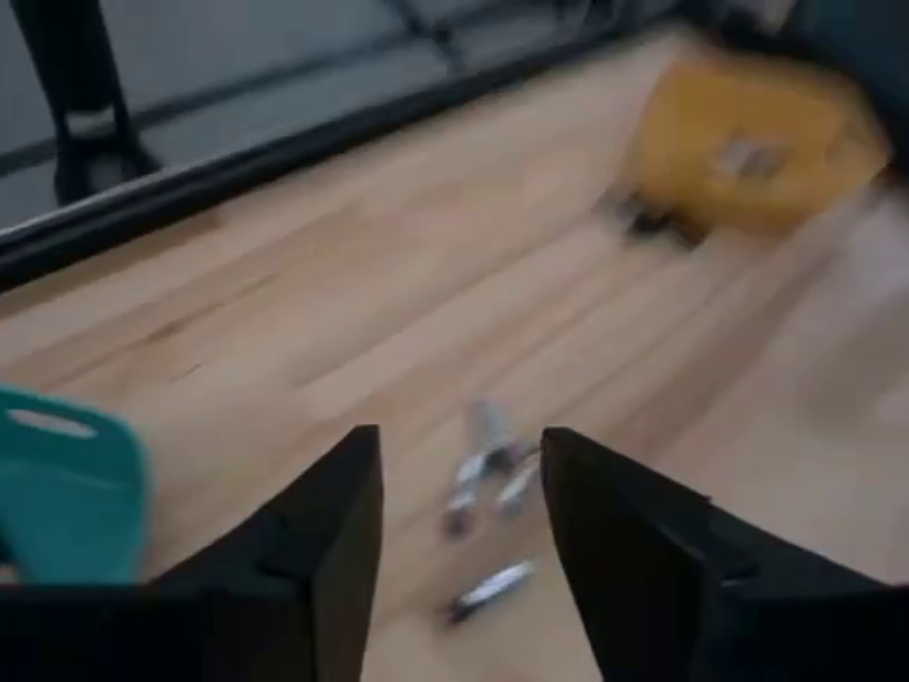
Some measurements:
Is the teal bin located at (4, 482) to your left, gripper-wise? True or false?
True.
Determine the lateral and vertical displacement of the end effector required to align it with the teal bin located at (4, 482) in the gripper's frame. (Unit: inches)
Left by 7.5 in and down by 3.7 in.
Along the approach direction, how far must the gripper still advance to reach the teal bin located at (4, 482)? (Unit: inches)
Approximately 5.4 in.
